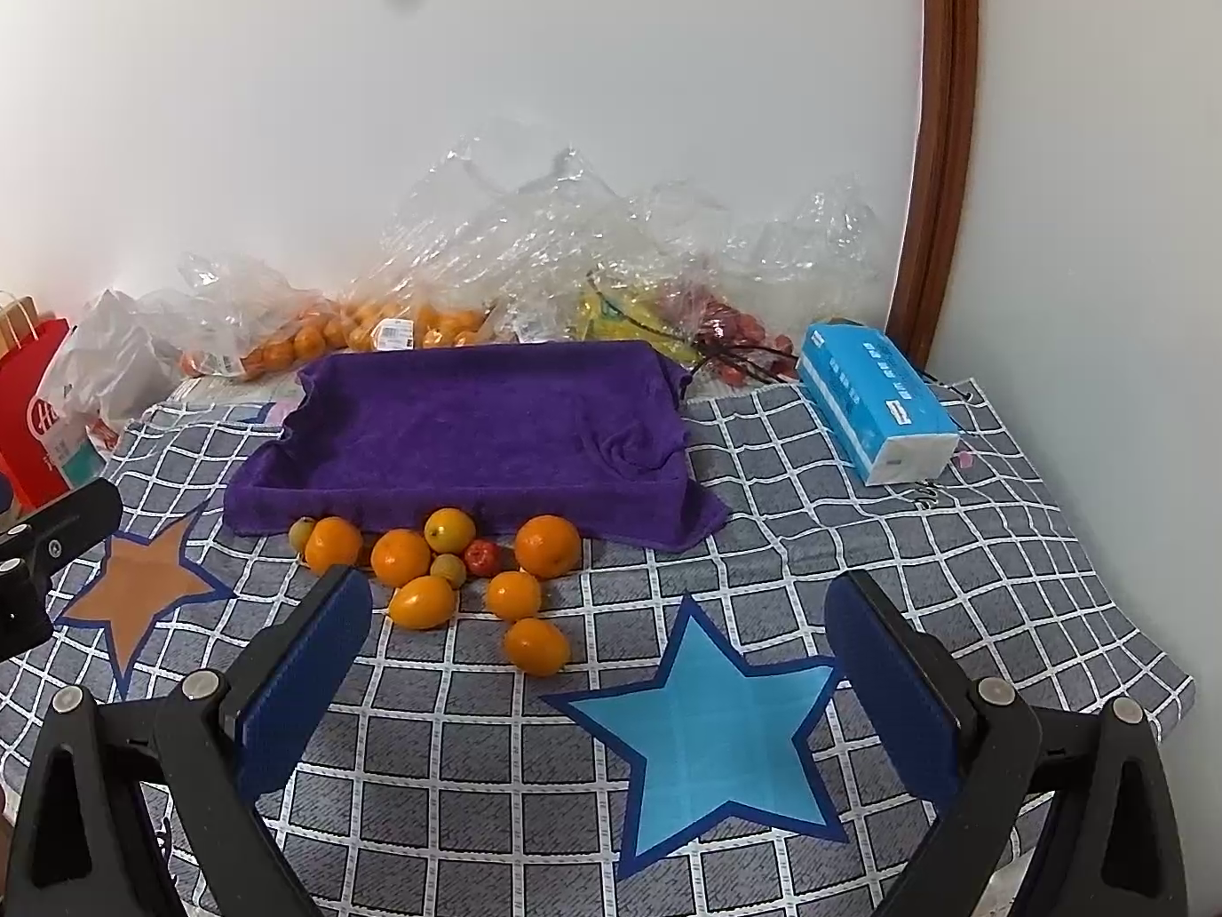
If the blue star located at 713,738 were nudged slightly to the left from the camera's view, would the blue star and the small red fruit located at 481,554 end up further apart or closer together?
[A] closer together
[B] further apart
Answer: A
Reading the picture upward from its lower edge, which comes last, the small red fruit located at 481,554 or the blue star?
[A] the small red fruit
[B] the blue star
Answer: A
If you ran np.flipud on the photo, which side would the blue tissue box located at 891,426 appear on, left or right?
[A] right
[B] left
Answer: A
If someone said the blue star is to the right of the small red fruit located at 481,554 in this photo, would they be wrong?
[A] yes
[B] no
Answer: B
When resizing the outline of the blue tissue box located at 891,426 to match the biggest orange located at 545,546, would a scale factor below 1 be an error?
[A] yes
[B] no
Answer: B
